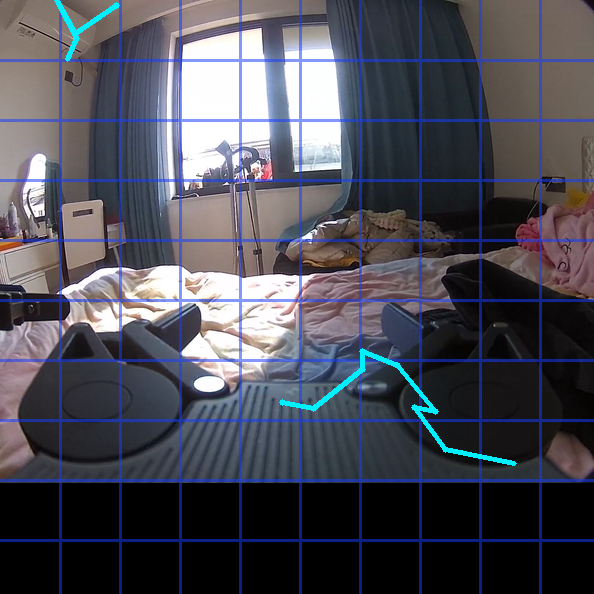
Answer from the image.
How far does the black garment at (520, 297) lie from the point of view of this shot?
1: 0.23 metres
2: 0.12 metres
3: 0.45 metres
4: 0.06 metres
1
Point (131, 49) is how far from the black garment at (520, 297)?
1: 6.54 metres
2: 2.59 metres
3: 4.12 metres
2
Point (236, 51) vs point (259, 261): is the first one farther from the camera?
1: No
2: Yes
2
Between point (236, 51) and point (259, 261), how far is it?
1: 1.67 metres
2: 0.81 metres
1
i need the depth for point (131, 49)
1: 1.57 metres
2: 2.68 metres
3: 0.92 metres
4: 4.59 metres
1
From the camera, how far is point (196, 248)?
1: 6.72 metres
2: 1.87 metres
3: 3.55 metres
2
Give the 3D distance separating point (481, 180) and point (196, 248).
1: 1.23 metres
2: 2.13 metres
2
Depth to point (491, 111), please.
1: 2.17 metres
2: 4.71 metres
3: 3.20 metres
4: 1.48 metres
4
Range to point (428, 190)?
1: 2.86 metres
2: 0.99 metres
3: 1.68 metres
3
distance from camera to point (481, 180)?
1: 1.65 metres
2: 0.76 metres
1
